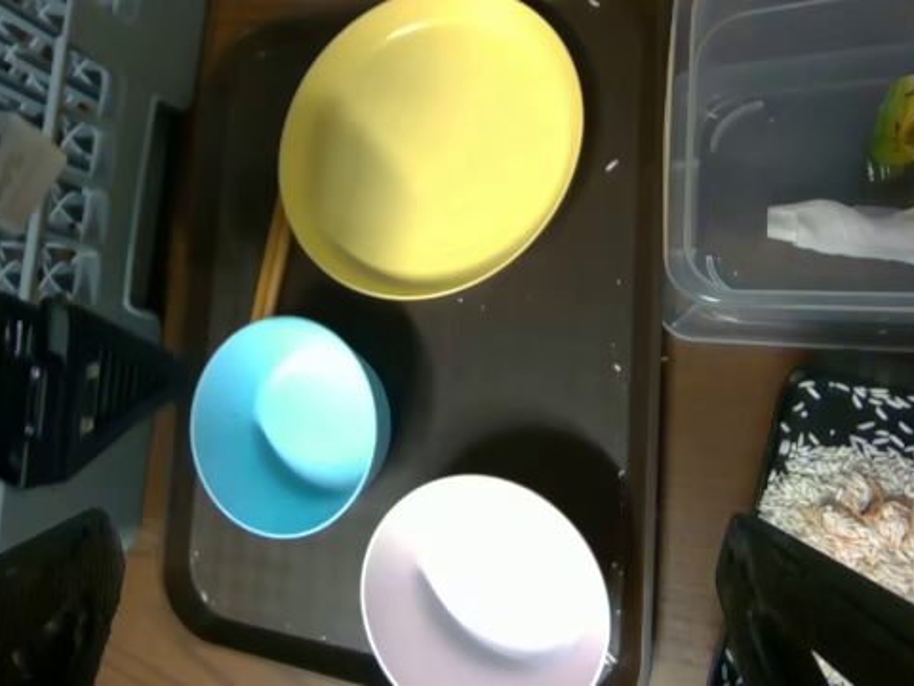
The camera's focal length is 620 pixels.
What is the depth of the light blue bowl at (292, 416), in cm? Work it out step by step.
Physical size: about 11.5 cm
Opposite edges: (213, 356), (355, 498)
Size in pixels = sqrt((355 - 213)^2 + (498 - 356)^2) = 201 px
Distance = focal length * physical size / size in pixels = 620 * 11.5 / 201 = 35.5 cm
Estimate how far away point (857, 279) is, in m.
0.275
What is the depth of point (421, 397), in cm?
35.6
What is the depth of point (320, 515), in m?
0.342
